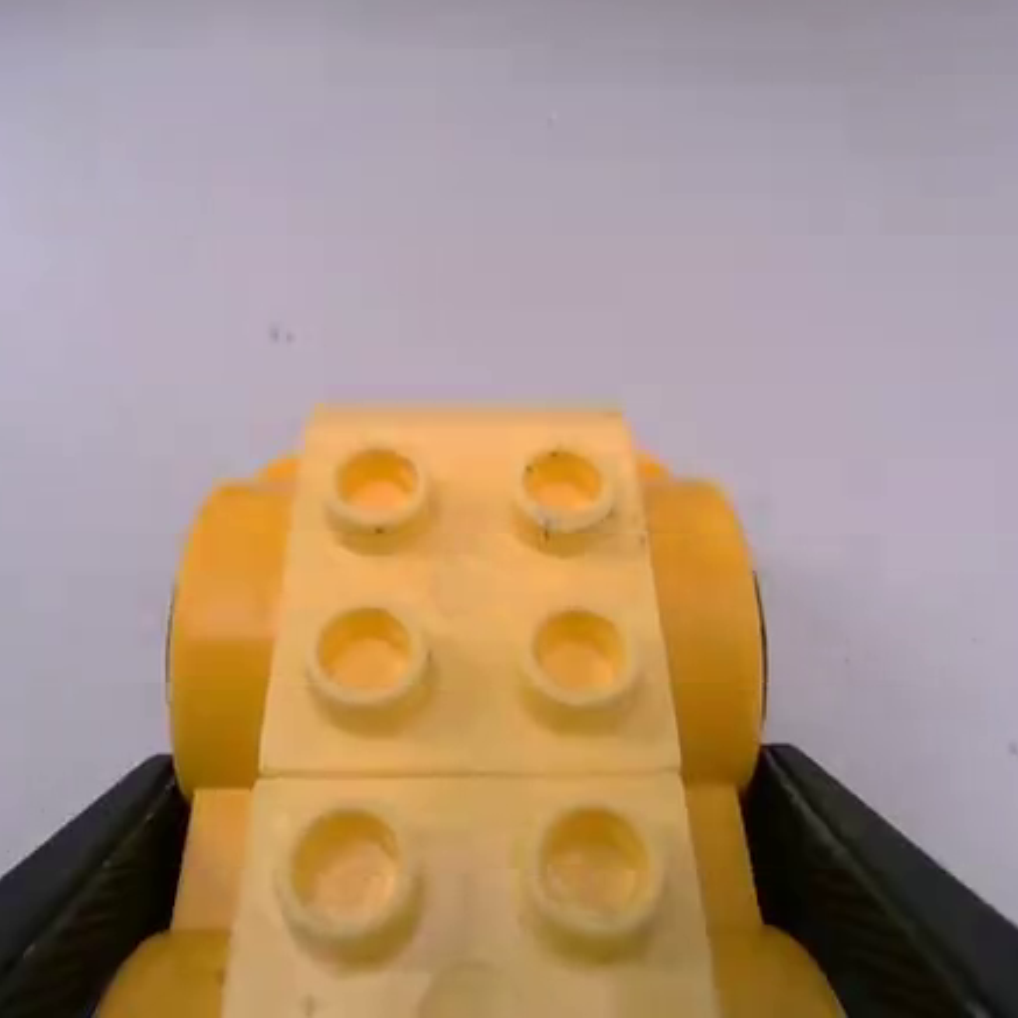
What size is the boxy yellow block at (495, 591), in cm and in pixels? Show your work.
Real size ≈ 2.9 cm
Endpoints: (283, 591), (653, 591)
Apparent size = 653 - 283 = 370 px
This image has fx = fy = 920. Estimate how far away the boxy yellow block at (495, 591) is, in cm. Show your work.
Distance = focal length * real size / apparent size = 920 * 2.9 / 370 = 7.2 cm
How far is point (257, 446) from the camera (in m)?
0.136
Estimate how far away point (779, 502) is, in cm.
12.9
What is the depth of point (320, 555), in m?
0.074
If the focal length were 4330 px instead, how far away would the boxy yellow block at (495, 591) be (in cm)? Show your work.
Distance = focal length * real size / apparent size = 4330 * 2.9 / 370 = 33.9 cm
